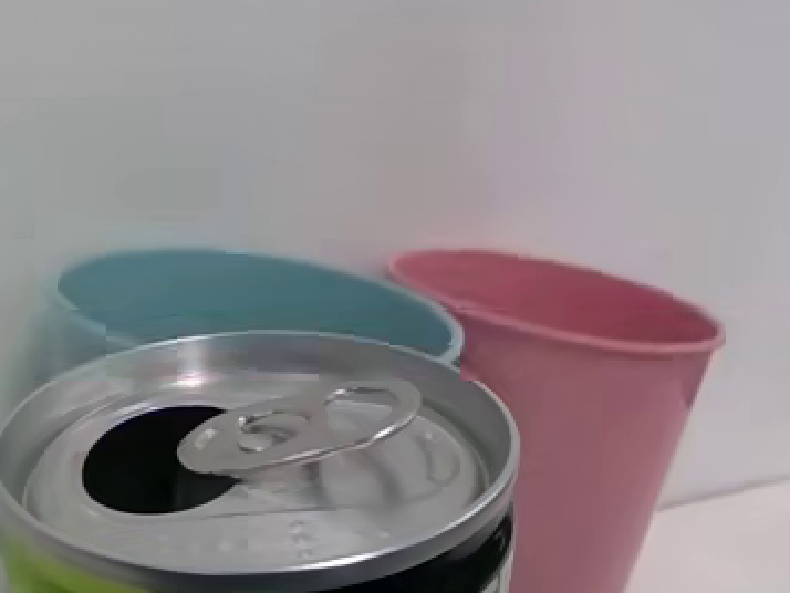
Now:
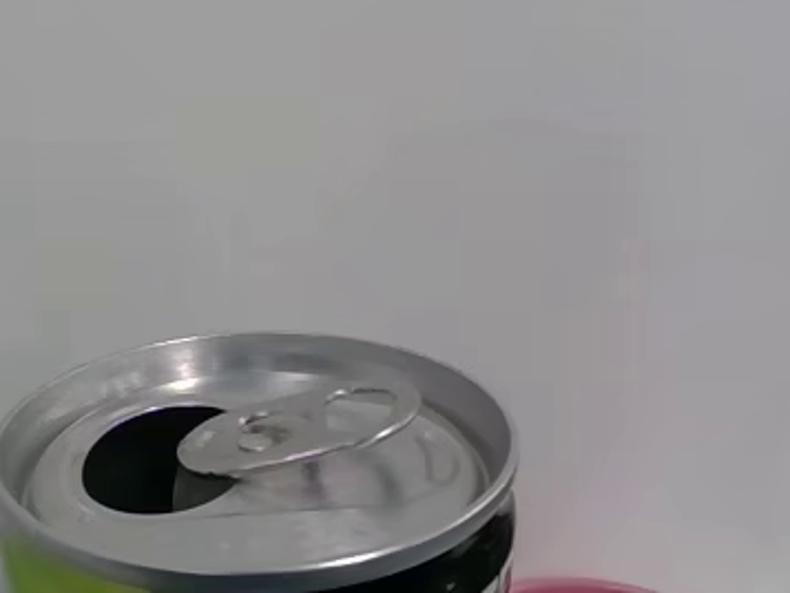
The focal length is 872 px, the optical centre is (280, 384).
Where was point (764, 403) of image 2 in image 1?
[709, 175]
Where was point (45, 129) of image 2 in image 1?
out of view
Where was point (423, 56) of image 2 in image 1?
out of view
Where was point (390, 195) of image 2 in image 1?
out of view
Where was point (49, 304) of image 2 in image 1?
out of view
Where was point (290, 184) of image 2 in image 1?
out of view
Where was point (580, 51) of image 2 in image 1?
out of view
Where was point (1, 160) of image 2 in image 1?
out of view
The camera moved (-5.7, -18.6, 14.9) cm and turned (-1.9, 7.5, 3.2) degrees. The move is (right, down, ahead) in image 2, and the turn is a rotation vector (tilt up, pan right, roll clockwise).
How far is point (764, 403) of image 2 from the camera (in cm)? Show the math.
Match in image 1: (709, 175)
Lens distortion: small
Without the rotation = (709, 175) rotated by (1.9, -7.5, -3.2) degrees = (566, 136)
Disparity in y = 136 - 403 = -267 px
Pixels from centre = 136 - 384 = -248 px
Depth = (focal length × move down - pixels from centre × move ahead) / disparity = (872 × (-18.6) - (-248) × 14.9) / (-267) = (-16219.2 - (-3695.2)) / (-267) = -12524 / (-267) = 46.9 cm
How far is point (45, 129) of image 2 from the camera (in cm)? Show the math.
Match in image 1: out of view, so can't triangulate
Estimated depth ≈ 17.6 cm
